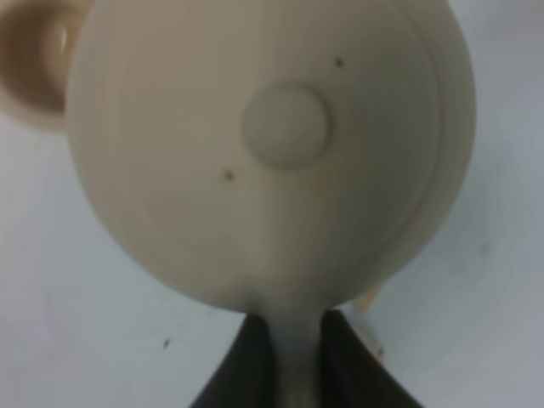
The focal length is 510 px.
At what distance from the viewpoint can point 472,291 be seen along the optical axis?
36.9 centimetres

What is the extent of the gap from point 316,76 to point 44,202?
17.5cm

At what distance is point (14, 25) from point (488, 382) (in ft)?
1.282

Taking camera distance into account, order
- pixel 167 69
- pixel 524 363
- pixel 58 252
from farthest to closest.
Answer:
pixel 524 363
pixel 58 252
pixel 167 69

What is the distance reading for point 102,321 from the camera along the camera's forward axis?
28.8 cm

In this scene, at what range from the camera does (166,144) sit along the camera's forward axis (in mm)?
152

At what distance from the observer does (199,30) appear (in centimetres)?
14.8

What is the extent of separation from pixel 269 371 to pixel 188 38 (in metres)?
0.097

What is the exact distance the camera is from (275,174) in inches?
6.13

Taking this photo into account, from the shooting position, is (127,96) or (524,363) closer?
(127,96)

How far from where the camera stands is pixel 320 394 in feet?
0.355

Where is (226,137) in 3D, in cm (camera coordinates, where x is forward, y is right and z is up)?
(15.3, -1.3, 2.1)

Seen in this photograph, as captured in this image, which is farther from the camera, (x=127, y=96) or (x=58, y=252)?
(x=58, y=252)

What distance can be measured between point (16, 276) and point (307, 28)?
20.7cm

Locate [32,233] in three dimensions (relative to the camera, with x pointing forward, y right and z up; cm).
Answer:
(26.8, -12.3, -1.3)

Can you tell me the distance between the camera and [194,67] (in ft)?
0.489

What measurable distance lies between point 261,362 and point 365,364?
18 mm

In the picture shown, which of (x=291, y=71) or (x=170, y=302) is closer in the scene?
(x=291, y=71)

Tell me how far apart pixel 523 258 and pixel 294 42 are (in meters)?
0.297

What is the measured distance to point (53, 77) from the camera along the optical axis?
9.45 inches

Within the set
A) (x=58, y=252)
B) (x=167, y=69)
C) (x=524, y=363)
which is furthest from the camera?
(x=524, y=363)

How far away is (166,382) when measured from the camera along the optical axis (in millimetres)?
308

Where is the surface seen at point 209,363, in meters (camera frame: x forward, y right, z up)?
(0.313, -0.037, -0.095)
